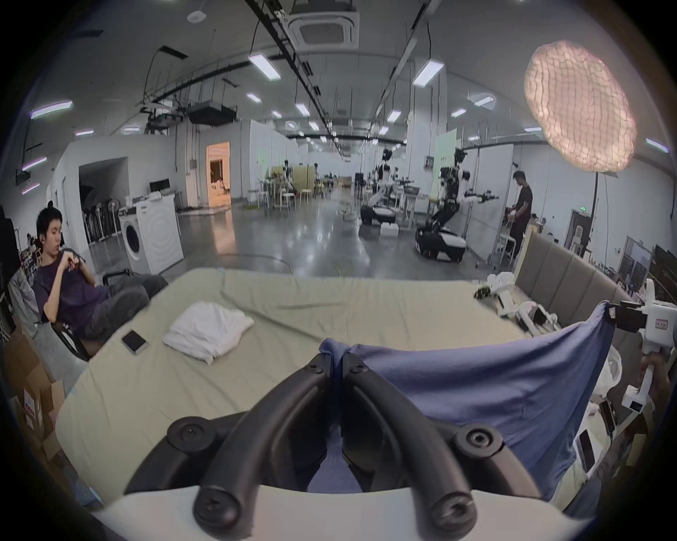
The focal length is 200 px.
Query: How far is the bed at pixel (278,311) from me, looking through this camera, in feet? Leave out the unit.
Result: 2.2
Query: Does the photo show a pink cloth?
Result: no
